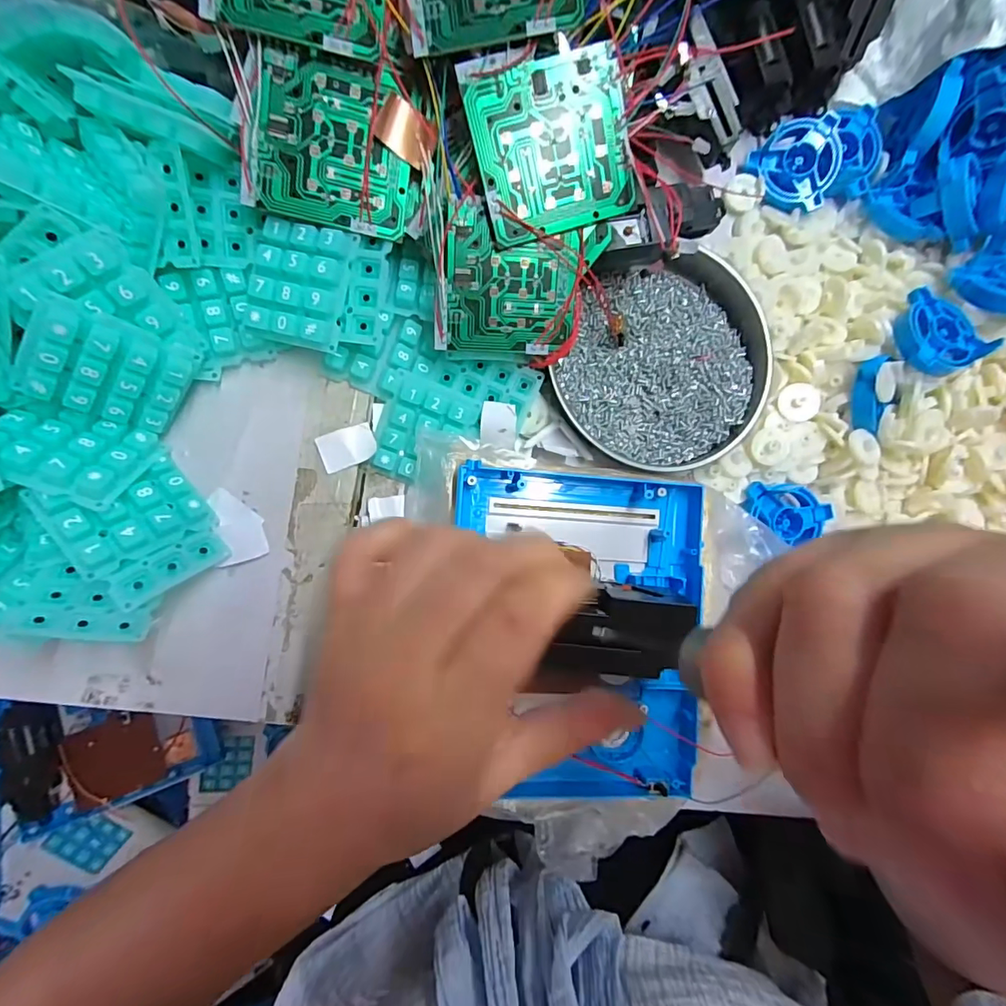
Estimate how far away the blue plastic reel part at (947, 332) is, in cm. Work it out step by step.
Opposite edges: (908, 296), (992, 352)
Real size ~ 6.0 cm
Size in pixels = sqrt((992 - 908)**2 + (352 - 296)**2) = 101 px
Focal length ~ 490 px
Distance = focal length * real size / size in pixels = 490 * 6.0 / 101 = 29.1 cm
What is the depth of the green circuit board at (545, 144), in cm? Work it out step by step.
Opposite edges: (484, 56), (528, 242)
Real size ~ 9.0 cm
Size in pixels = sqrt((528 - 484)**2 + (242 - 56)**2) = 191 px
Distance = focal length * real size / size in pixels = 490 * 9.0 / 191 = 23.1 cm
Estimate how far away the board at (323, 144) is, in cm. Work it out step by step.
Opposite edges: (257, 46), (398, 240)
Real size ~ 11.2 cm
Size in pixels = sqrt((398 - 257)**2 + (240 - 46)**2) = 240 px
Distance = focal length * real size / size in pixels = 490 * 11.2 / 240 = 22.9 cm
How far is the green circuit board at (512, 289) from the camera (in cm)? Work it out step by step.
Opposite edges: (470, 197), (470, 357)
Real size ~ 8.3 cm
Size in pixels = 357 - 197 = 160 px
Distance = focal length * real size / size in pixels = 490 * 8.3 / 160 = 25.4 cm
